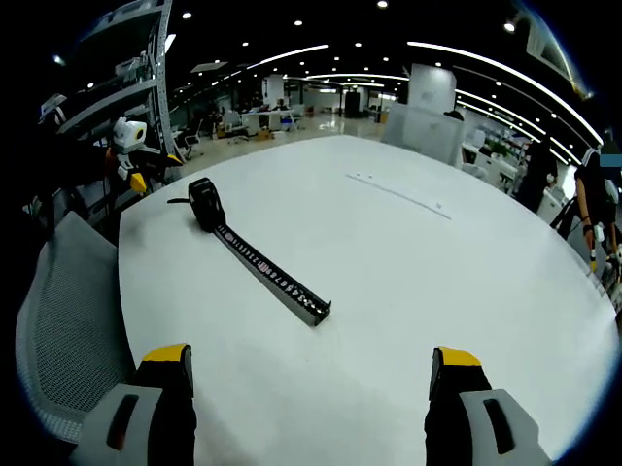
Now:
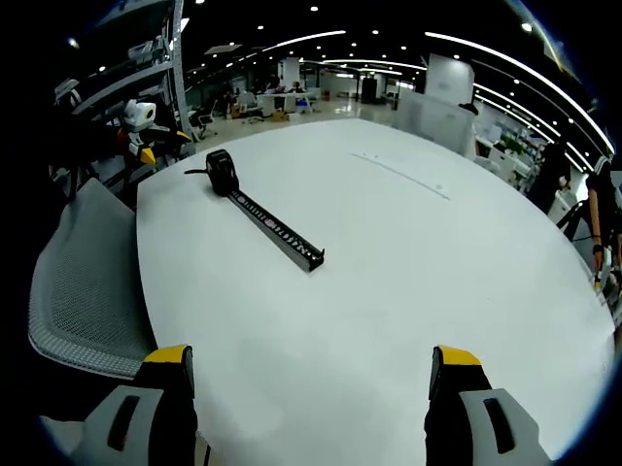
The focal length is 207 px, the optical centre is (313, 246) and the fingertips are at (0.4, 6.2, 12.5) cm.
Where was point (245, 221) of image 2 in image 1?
[235, 263]
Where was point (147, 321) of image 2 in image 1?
[131, 366]
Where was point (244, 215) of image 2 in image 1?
[233, 255]
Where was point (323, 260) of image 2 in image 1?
[329, 311]
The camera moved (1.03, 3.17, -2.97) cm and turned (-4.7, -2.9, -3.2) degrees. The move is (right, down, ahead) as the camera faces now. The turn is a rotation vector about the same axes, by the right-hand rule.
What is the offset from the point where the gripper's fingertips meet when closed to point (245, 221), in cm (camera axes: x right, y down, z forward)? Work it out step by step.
Match in image 1: (235, 263)
Lens distortion: small
Without the rotation = (235, 263) rotated by (4.7, 2.9, 3.2) degrees = (247, 242)
Parallax in y = 242 - 221 = 21 px
Pixels from centre = 242 - 246 = -4 px
Depth = (focal length * move down - pixels from centre * move ahead) / parallax = (207 * 3.17 - (-4) * (-2.97)) / 21 = (656.19 - 11.88) / 21 = 644.31 / 21 = 30.7 cm
Right of the camera: about -10.5 cm
Down from the camera: about -3.9 cm
Offset = (right, down, depth) - fingertips = (-10.5, -3.9, 30.7) - (0.4, 6.2, 12.5) = (-10.9, -10.1, 18.2) cm
Between the fingers? no
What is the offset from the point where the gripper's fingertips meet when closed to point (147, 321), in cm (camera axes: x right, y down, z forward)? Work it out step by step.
Match in image 1: (131, 366)
Lens distortion: too large to triangulate
Depth by eye: about 17.6 cm
Right of the camera: about -19.9 cm
Down from the camera: about 9.0 cm
Offset = (right, down, depth) - fingertips = (-19.9, 9.0, 17.6) - (0.4, 6.2, 12.5) = (-20.3, 2.8, 5.1) cm
Between the fingers? no
